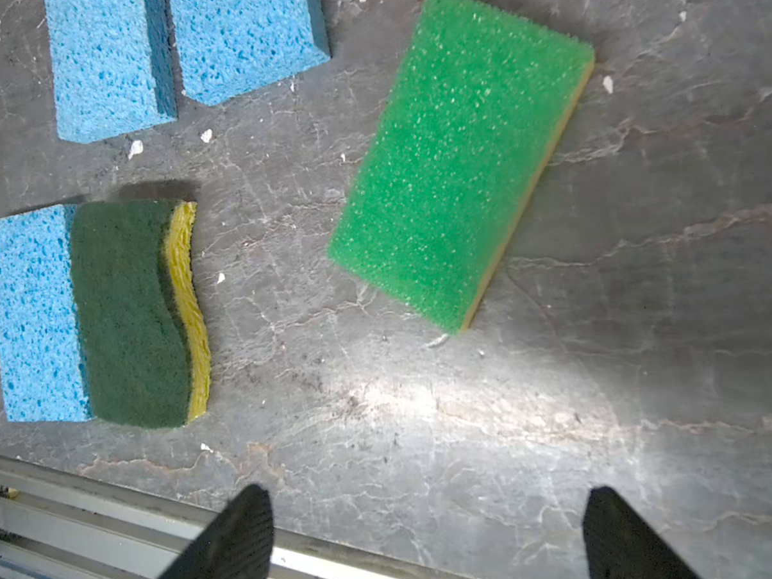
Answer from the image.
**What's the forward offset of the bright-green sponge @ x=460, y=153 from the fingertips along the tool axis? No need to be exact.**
11 cm

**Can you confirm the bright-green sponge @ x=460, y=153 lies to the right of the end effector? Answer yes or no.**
Yes

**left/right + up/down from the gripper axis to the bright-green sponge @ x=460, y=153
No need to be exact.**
Right by 1 cm; up by 5 cm

